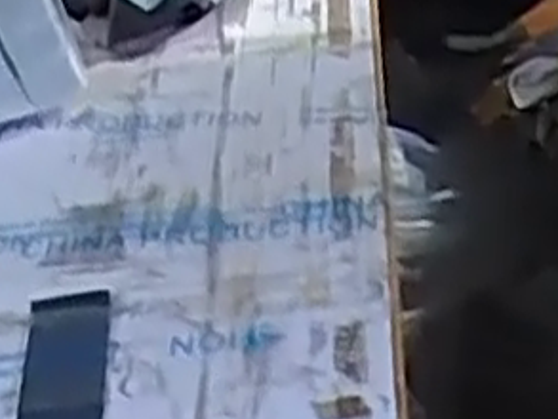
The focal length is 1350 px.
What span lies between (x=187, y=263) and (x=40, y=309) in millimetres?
71

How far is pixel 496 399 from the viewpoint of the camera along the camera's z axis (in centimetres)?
84.8

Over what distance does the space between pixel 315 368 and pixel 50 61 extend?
260 mm

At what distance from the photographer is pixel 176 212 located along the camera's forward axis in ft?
2.215

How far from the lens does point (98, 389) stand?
0.597m

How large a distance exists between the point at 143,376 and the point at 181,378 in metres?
0.018

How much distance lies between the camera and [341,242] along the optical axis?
643mm

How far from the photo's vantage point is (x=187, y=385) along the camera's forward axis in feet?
1.948

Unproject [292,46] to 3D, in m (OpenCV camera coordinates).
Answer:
(0.008, -0.096, 0.793)

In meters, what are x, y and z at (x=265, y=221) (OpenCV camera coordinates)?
(-0.006, 0.006, 0.661)

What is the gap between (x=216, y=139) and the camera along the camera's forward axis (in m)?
0.718

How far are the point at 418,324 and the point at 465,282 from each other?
0.168 feet

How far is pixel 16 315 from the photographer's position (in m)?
0.644

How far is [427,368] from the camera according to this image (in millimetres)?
853

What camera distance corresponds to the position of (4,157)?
2.420 ft

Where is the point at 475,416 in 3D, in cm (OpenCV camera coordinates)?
(12.2, 12.8, 84.1)
